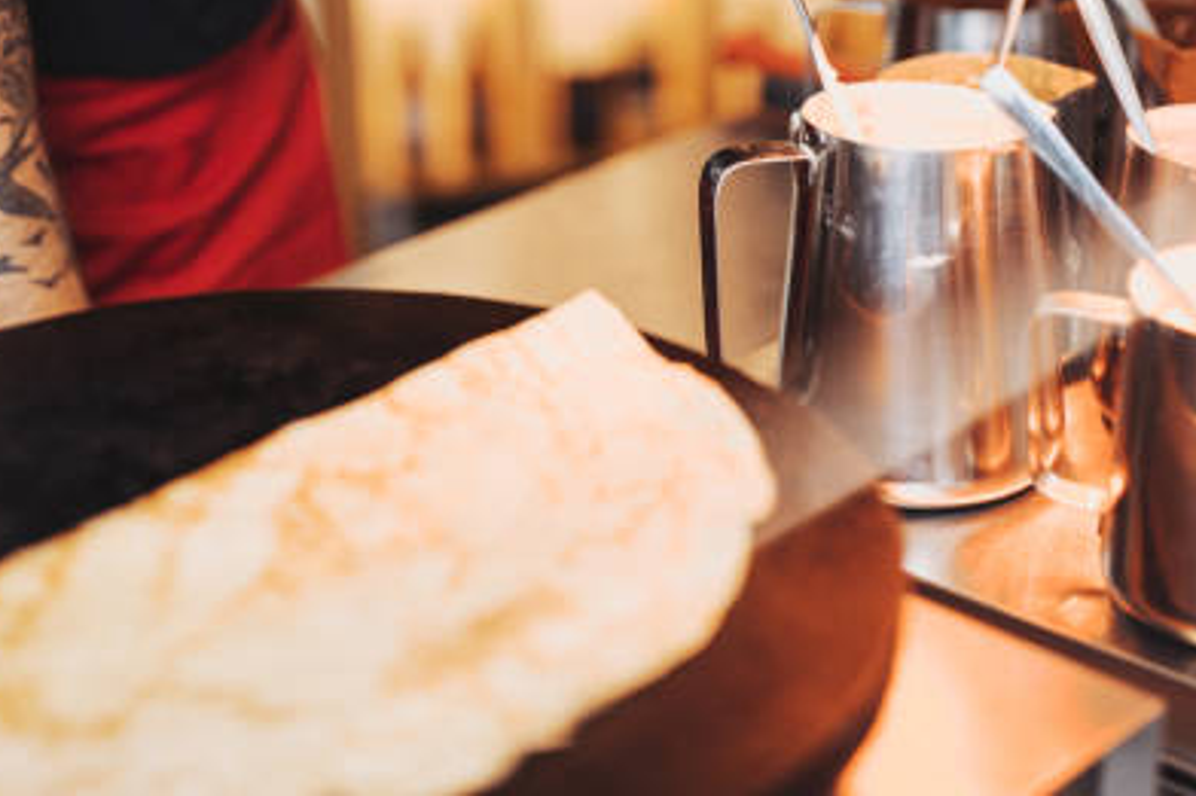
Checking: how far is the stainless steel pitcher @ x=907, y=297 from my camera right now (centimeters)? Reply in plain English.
The range from the camera to the stainless steel pitcher @ x=907, y=297 is 104.9 centimeters.

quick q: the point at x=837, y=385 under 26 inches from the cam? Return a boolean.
False

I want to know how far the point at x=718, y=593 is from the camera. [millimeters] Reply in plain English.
The point at x=718, y=593 lies at roughly 928 millimeters from the camera.

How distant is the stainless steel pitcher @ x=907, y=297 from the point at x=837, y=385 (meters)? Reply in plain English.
The direct distance between the point at x=837, y=385 and the stainless steel pitcher @ x=907, y=297 works out to 0.053 meters.

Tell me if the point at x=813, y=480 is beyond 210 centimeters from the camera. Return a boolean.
False

